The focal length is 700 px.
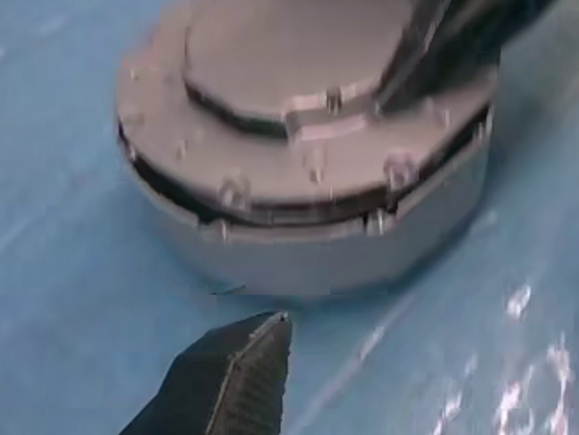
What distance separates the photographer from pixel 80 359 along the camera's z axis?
176 mm

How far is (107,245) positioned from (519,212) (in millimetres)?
113

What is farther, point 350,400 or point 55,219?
point 55,219

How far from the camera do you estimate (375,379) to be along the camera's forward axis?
16.4cm

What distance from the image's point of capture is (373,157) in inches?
5.44

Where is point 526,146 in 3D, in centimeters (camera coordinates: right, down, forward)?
(7.0, -2.1, 20.0)

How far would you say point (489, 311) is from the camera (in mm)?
171

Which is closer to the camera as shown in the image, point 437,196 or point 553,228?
point 437,196

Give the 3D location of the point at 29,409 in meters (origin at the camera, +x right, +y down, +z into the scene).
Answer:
(-0.061, 0.045, 0.170)

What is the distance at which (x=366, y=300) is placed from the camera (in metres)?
0.176

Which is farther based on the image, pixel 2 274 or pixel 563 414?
pixel 2 274

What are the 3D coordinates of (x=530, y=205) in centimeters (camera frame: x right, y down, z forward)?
(6.7, -0.4, 18.8)

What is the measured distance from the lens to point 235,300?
177mm

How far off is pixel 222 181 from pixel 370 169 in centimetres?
2.9

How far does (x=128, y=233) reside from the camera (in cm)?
19.7

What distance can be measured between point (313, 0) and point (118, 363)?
0.318 ft

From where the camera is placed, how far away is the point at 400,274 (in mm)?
178

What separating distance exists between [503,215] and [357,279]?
53 mm

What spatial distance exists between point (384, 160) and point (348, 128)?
0.035ft

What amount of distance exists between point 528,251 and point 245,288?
7.5cm

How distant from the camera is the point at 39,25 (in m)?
0.261
